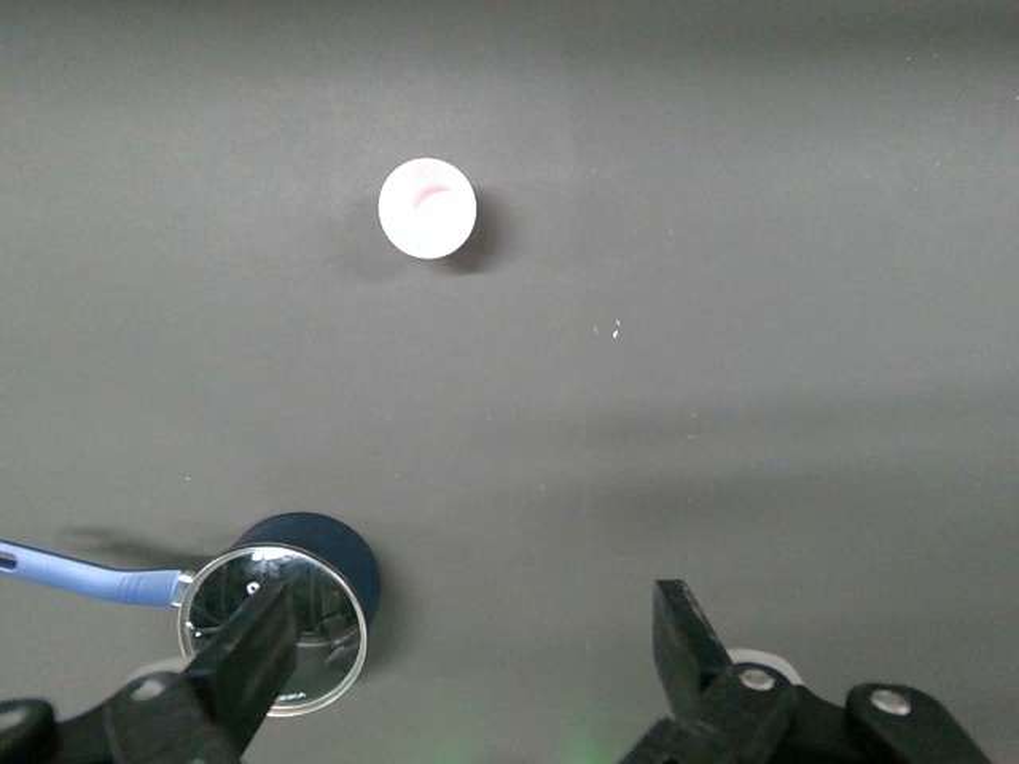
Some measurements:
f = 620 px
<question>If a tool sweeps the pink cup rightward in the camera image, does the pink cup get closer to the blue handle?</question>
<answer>no</answer>
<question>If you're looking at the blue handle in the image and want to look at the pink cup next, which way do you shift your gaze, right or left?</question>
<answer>right</answer>
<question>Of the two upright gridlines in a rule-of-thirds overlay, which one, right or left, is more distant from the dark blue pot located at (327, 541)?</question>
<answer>right</answer>
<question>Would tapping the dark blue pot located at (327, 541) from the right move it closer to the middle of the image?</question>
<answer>no</answer>
